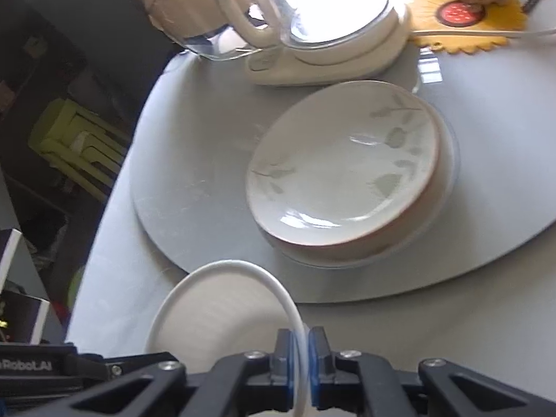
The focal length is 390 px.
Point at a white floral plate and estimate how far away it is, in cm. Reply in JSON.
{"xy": [347, 160], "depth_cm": 36.2}
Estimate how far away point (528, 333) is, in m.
0.27
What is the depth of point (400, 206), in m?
0.29
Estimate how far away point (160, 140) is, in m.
0.59
